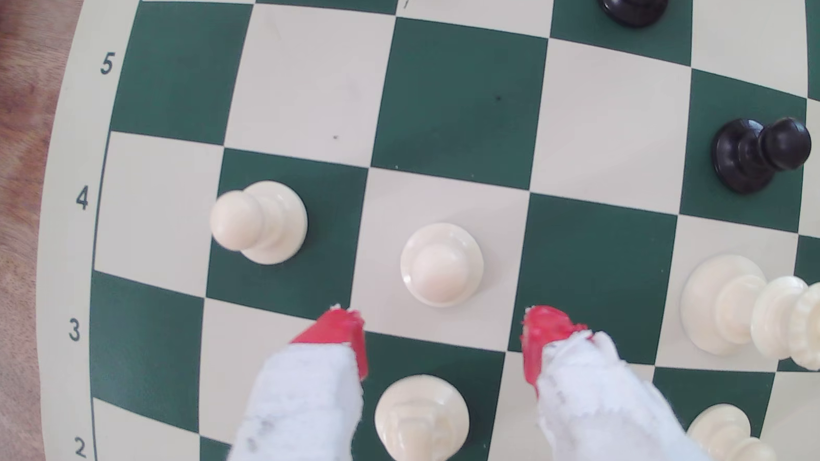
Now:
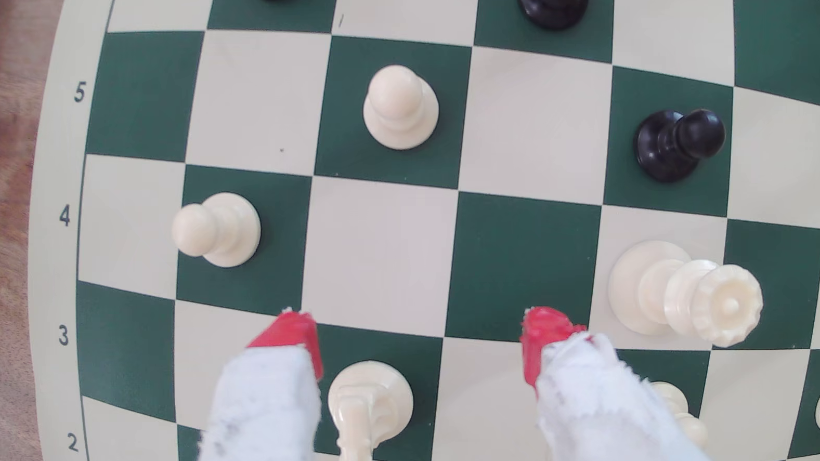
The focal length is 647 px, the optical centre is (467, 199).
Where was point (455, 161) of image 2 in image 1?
[527, 160]
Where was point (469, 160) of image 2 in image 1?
[542, 160]
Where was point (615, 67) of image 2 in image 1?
[694, 70]
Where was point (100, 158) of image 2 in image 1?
[127, 137]
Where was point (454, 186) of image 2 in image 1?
[525, 186]
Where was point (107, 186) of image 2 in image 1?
[134, 168]
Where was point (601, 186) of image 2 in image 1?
[678, 195]
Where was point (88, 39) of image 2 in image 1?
[120, 8]
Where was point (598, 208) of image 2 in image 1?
[674, 217]
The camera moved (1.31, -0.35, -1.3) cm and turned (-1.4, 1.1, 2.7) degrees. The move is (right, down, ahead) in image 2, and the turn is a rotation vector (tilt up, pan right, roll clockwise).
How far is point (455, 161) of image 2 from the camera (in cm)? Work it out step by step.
In image 1: (527, 160)
Lens distortion: small
Without the rotation = (527, 160) rotated by (1.4, -1.1, -2.7) degrees = (512, 142)
Shift in x = 512 − 455 = 57 px
Pixels from centre = 512 − 467 = 45 px
Depth = (focal length × move right − pixels from centre × move ahead) ÷ shift = (647 × 1.31 − 45 × (-1.3)) ÷ 57 = (847.57 − (-58.5)) ÷ 57 = 906.07 ÷ 57 = 15.9 cm
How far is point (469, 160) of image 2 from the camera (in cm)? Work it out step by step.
In image 1: (542, 160)
Lens distortion: small
Without the rotation = (542, 160) rotated by (1.4, -1.1, -2.7) degrees = (527, 141)
Shift in x = 527 − 469 = 58 px
Pixels from centre = 527 − 467 = 60 px
Depth = (focal length × move right − pixels from centre × move ahead) ÷ shift = (647 × 1.31 − 60 × (-1.3)) ÷ 58 = (847.57 − (-78)) ÷ 58 = 925.57 ÷ 58 = 16.0 cm
